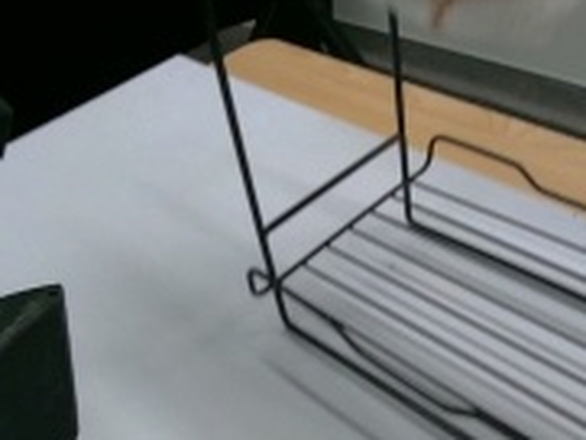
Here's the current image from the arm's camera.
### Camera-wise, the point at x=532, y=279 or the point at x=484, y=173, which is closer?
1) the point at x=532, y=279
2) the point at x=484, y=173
1)

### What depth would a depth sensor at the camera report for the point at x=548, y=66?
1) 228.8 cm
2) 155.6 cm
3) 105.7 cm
2)

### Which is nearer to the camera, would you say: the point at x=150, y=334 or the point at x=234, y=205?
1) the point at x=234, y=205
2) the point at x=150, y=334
2)

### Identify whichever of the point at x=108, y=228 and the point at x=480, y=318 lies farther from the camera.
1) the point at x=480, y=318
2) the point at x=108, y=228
2)

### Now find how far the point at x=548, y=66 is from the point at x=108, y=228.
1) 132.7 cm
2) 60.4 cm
1)

